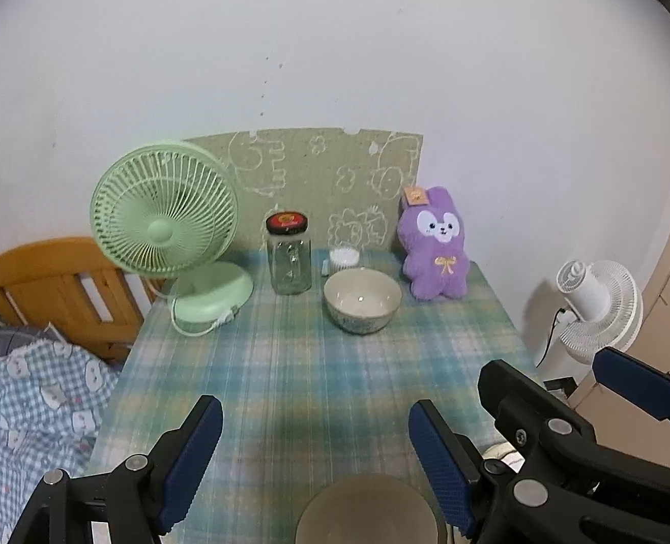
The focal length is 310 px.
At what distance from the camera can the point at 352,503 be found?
231mm

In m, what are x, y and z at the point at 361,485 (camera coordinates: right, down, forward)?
(0.028, 0.195, 0.239)

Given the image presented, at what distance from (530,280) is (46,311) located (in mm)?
1483

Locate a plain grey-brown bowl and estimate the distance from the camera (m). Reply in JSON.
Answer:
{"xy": [367, 538], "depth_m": 0.211}

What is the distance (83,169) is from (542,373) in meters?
1.734

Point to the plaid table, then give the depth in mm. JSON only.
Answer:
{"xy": [311, 370], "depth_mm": 445}

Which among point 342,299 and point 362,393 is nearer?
point 362,393

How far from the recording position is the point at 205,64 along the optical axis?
44.2 centimetres

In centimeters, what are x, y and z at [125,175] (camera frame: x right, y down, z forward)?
(-25.6, -13.2, 31.4)

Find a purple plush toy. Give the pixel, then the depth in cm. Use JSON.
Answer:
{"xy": [435, 253], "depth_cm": 56.2}

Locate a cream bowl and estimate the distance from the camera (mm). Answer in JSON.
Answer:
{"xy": [362, 301], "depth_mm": 530}

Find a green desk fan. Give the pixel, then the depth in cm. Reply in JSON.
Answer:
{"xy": [168, 233], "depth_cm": 36.8}

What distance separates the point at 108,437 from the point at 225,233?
0.353 meters

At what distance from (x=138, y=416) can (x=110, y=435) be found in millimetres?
57

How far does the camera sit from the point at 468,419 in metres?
0.377

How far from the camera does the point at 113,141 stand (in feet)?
1.604

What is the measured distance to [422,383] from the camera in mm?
429

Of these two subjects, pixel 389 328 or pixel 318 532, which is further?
pixel 389 328

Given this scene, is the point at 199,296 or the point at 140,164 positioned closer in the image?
the point at 140,164

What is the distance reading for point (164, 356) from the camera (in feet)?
1.469

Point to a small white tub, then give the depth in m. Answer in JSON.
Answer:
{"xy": [344, 258], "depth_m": 0.562}

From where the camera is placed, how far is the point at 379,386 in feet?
1.396

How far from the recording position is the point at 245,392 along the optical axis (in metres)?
0.407
